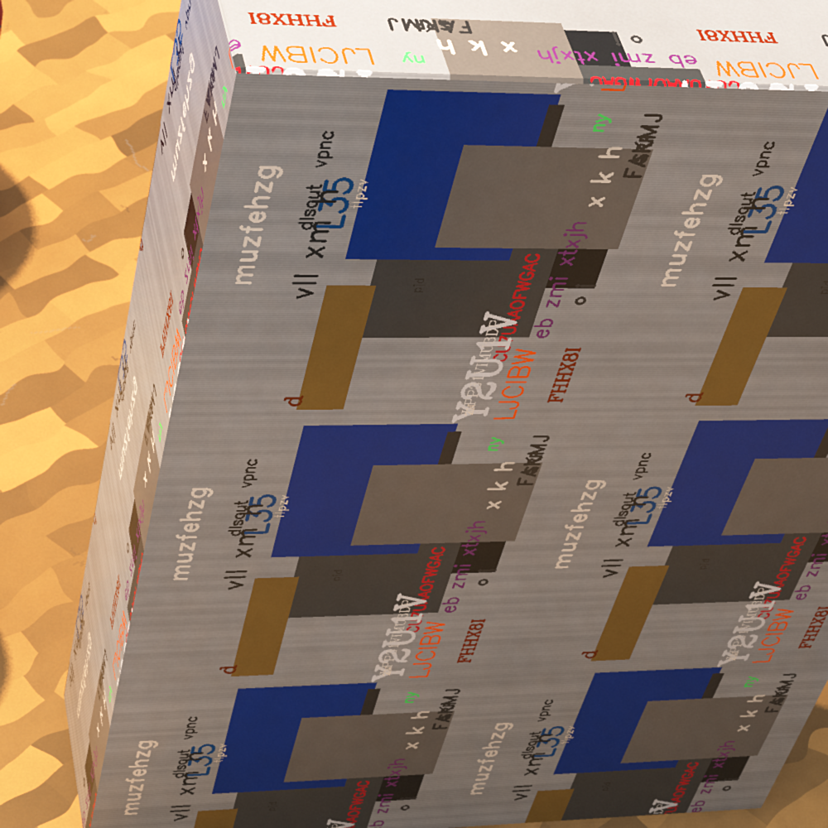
Q1. How far away does the spot at x=698, y=671 sit from the point where this was shot, in mm?
A1. 653 millimeters

Q2. which of the spot at x=412, y=416 and the spot at x=89, y=696 does the camera see from farther away
A2. the spot at x=89, y=696

Q3. Find the distance between the spot at x=137, y=322 and the camera. Use mm.
A3. 574 millimeters

Q4. which one closer to camera, the spot at x=164, y=676 or the spot at x=746, y=811?
A4. the spot at x=164, y=676

Q5. How much distance separates the camera from the spot at x=488, y=702, in mm?
A5. 643 millimeters

Q6. how far the spot at x=89, y=696 from the spot at x=164, y=676
Use mm.
A6. 48 millimeters

